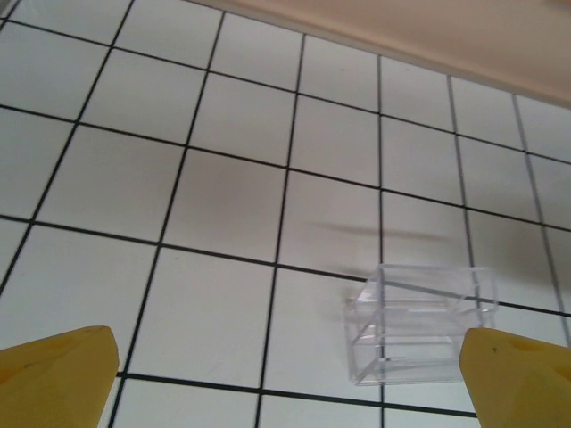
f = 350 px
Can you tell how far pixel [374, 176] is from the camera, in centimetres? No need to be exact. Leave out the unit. 37
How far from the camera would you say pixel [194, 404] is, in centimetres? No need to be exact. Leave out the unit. 25
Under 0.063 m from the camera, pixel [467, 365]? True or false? false
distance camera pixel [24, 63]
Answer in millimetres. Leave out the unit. 333
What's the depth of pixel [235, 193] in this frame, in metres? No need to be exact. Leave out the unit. 0.33
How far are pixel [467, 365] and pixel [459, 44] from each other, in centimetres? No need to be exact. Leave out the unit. 49
